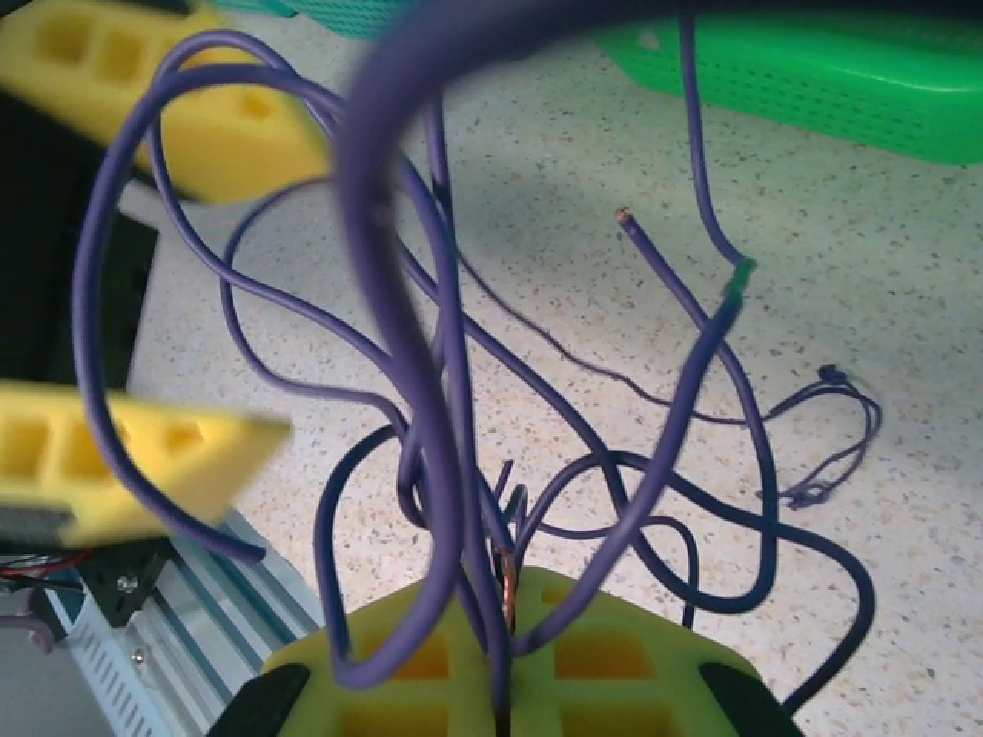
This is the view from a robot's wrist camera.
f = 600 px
The gap from the gripper tips to the green basket seen at (885, 83) is around 7.0 inches.
